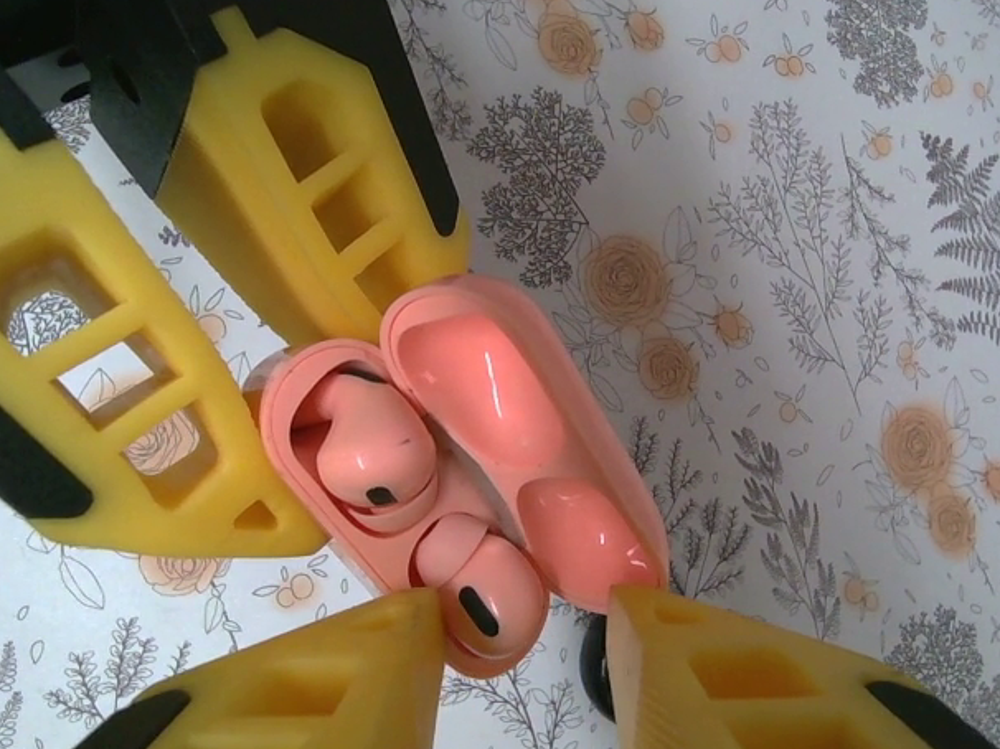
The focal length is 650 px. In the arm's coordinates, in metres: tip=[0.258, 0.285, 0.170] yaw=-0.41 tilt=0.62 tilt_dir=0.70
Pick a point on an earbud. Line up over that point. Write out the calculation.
Earbud: at (377, 454)
Going straight down, the gripper lands at: (524, 616)
Error right in the image ≈ -0.022 m
Error up in the image ≈ 0.024 m
Image right, in the arm's axes = (cos(yaw), sin(yaw)) = (cos(-0.41), sin(-0.41)) = (0.917, -0.399)
Image up, in the arm's axes = (-sin(yaw), cos(yaw)) = (0.399, 0.917)
Move = error right × image right + error up × image up = -0.022 × (0.917, -0.399) + 0.024 × (0.399, 0.917) = (-0.011, 0.031) m
Target = tip + move = (0.258, 0.285) + (-0.011, 0.031) = (0.247, 0.316) m
Length of the move = √((-0.011)² + 0.031²) = 0.033 m
Lined up before the move (within 0.02 m)? 0.033 ≥ 0.02, so no
